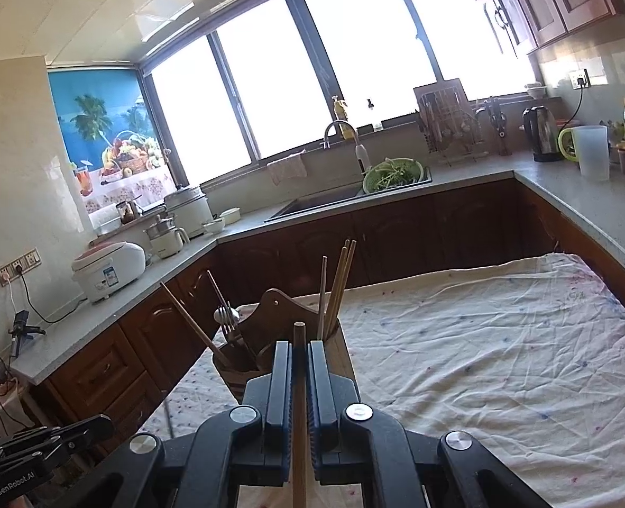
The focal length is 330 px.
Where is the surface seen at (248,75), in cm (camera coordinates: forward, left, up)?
(198.2, 42.7, 123.9)

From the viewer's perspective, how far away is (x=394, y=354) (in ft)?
1.555

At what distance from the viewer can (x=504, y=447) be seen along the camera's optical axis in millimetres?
254

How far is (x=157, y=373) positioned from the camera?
1133mm

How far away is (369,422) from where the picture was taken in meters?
0.074

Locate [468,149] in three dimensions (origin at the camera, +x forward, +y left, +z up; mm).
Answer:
(1439, -781, 524)

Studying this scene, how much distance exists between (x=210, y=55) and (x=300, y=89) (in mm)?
760

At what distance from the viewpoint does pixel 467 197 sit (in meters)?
1.179

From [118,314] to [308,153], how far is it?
1357 millimetres

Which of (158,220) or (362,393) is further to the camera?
(158,220)

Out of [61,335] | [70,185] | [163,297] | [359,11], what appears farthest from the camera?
[359,11]

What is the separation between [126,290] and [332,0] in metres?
2.040

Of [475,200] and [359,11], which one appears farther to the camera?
[359,11]

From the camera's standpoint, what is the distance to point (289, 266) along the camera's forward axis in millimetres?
1554

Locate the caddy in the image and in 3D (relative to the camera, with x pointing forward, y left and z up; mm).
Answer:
(273, 321), at (386, 47, -81)

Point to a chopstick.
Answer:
[299, 474]

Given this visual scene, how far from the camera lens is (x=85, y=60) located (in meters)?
1.546

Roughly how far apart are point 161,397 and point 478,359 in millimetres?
1191

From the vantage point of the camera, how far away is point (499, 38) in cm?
121.8
